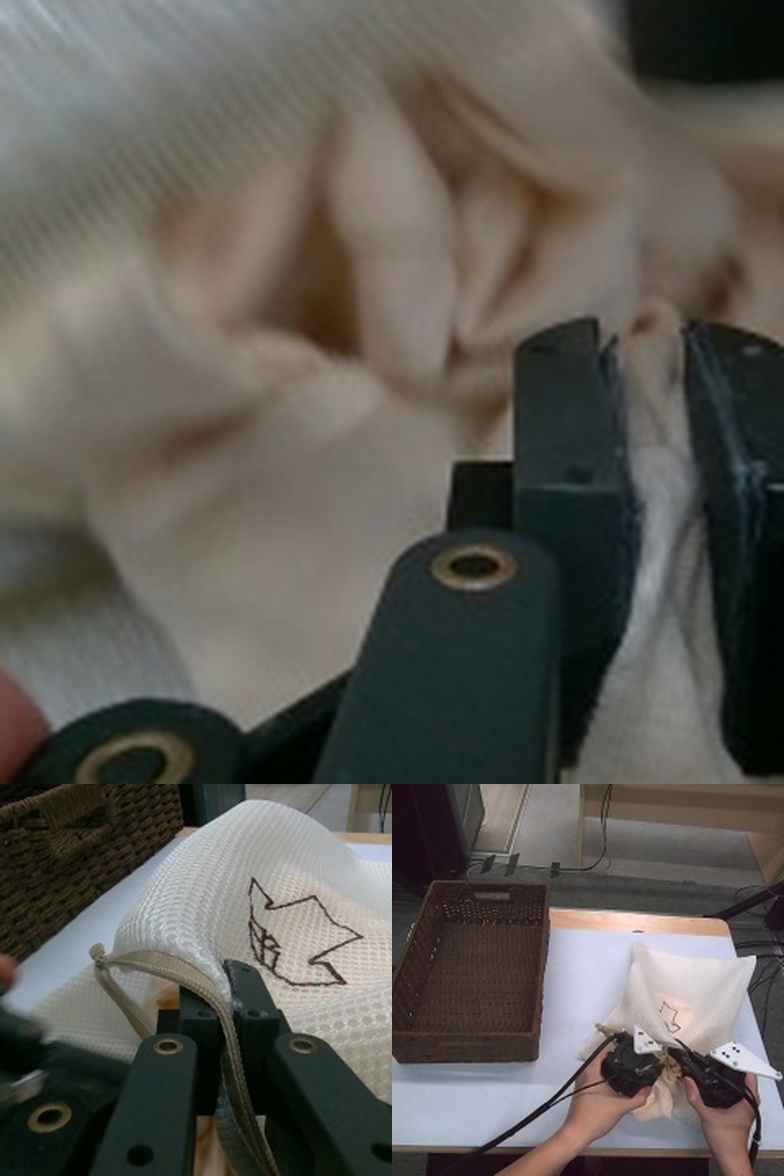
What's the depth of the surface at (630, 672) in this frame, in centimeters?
8.6 centimetres
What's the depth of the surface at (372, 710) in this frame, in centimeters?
6.1 centimetres
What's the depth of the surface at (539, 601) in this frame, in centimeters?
7.0 centimetres
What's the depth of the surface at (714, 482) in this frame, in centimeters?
8.7 centimetres
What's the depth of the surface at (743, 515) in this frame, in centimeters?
7.9 centimetres
